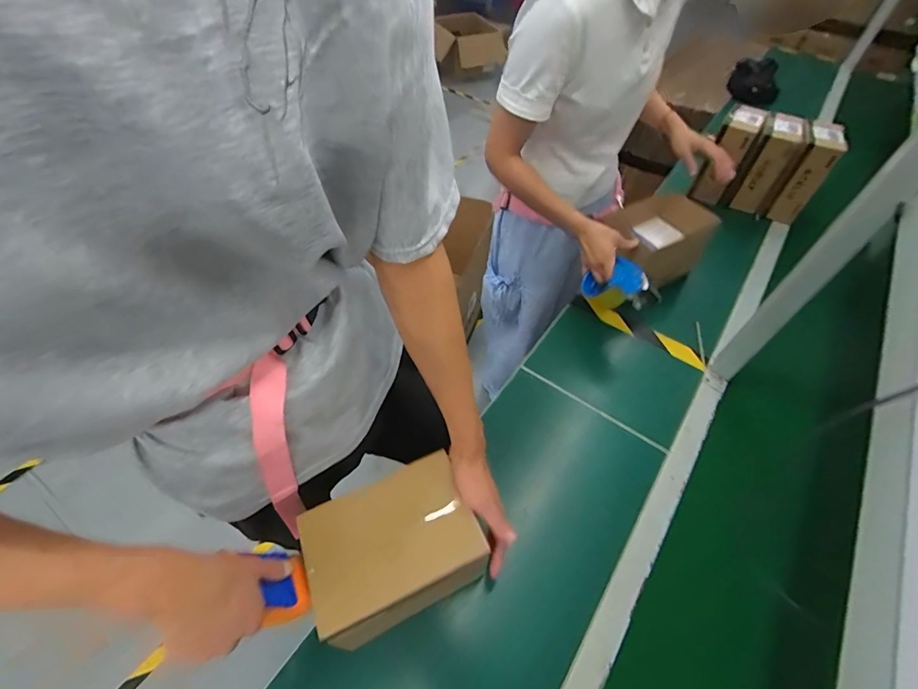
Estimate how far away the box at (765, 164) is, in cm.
117.4
